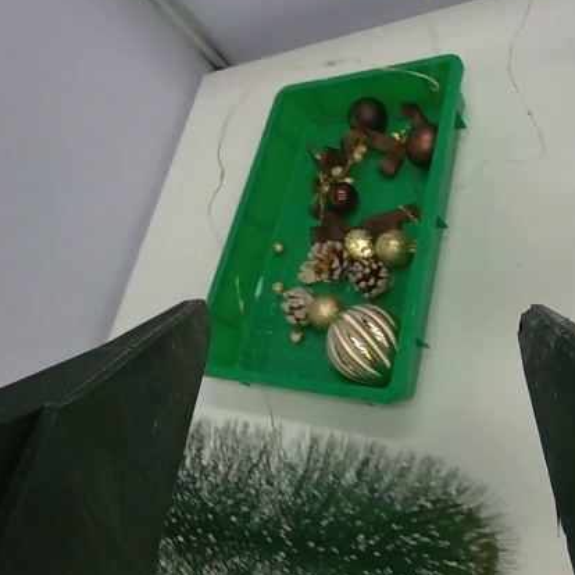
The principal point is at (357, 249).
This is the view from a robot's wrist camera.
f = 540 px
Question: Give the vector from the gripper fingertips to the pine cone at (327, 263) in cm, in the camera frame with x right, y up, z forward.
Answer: (-3.2, 0.5, 41.7)

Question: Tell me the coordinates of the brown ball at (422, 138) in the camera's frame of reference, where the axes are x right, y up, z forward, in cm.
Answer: (6.9, 11.7, 57.2)

